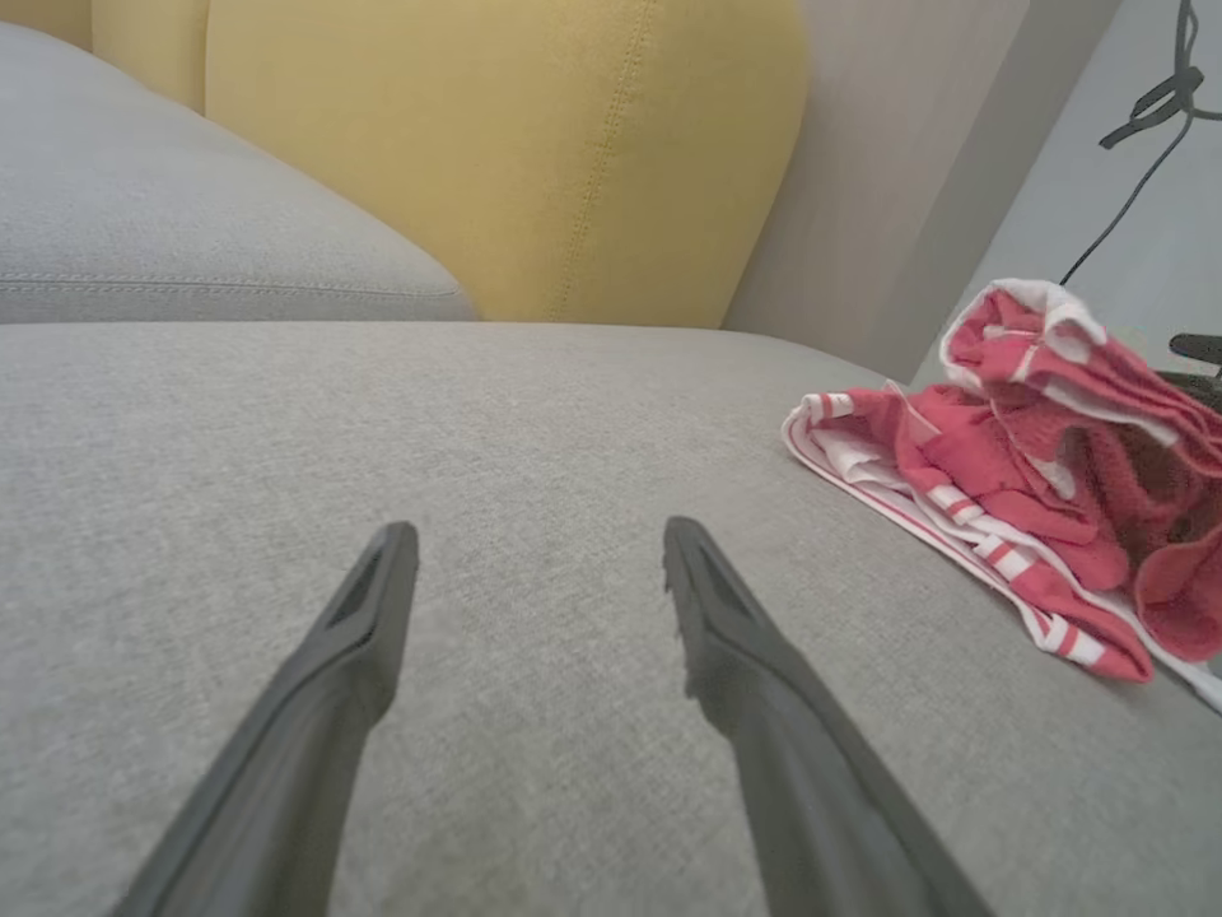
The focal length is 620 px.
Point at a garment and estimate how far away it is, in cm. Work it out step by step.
Location: (1081, 485)
Edge pixels: (997, 589), (1157, 378)
Size in the image = √((1157 − 997)² + (589 − 378)²) = 265 px
Physical size ≈ 9.3 cm
Depth = focal length × physical size ÷ size in the image = 620 × 9.3 ÷ 265 = 21.8 cm
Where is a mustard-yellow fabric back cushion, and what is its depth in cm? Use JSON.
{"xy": [555, 131], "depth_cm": 55.6}
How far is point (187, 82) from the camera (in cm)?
132.2
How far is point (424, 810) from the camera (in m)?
0.102
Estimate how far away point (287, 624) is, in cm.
12.6
